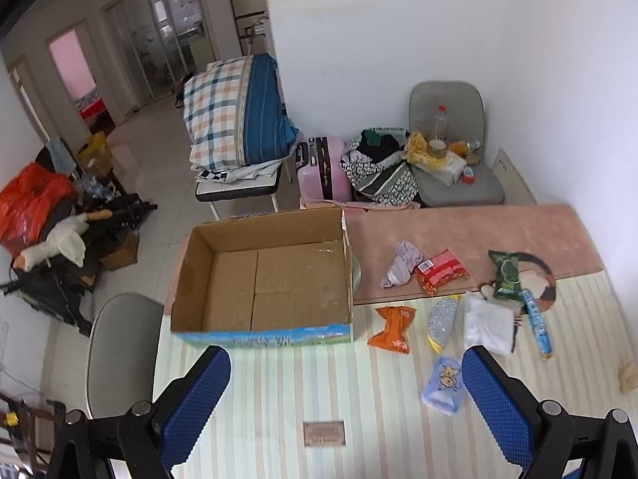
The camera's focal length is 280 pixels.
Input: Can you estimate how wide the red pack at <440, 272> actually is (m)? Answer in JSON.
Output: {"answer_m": 0.062}
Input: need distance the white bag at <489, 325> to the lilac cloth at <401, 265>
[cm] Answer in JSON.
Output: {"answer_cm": 21.4}
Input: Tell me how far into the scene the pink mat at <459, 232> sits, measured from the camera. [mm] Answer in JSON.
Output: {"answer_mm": 659}
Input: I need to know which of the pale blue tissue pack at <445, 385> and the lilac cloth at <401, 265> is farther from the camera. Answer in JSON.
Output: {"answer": "lilac cloth"}
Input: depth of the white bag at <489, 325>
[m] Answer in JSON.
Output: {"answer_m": 0.482}
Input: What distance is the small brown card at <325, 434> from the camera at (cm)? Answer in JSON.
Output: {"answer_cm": 44.5}
